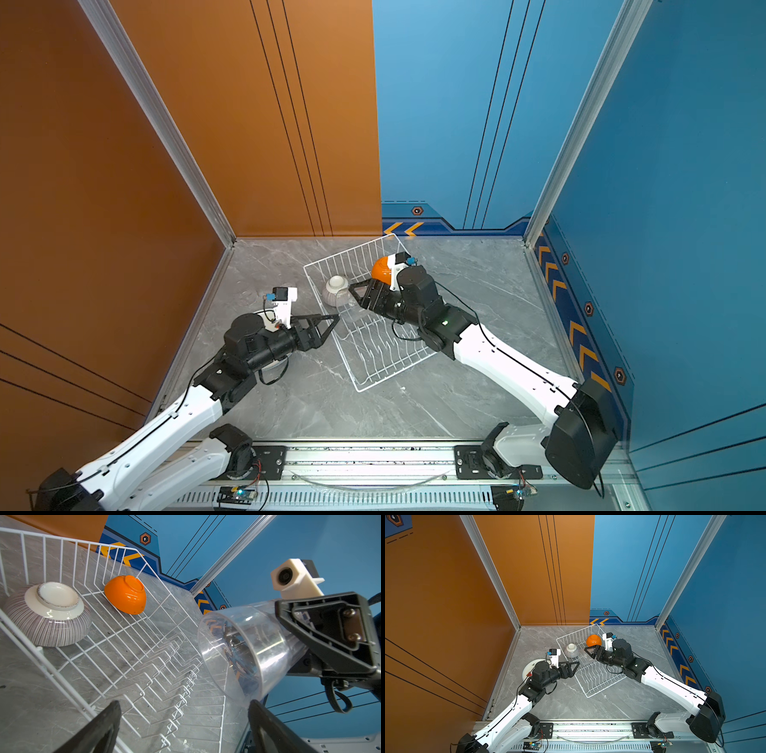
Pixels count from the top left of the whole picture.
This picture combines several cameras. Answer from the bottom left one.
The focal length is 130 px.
fingertips to the orange bowl located at (126, 595) - 151 millimetres left, then 11 millimetres up, then 290 millimetres forward.
fingertips to the grey-striped bowl located at (49, 622) - 203 millimetres left, then 9 millimetres up, then 126 millimetres forward.
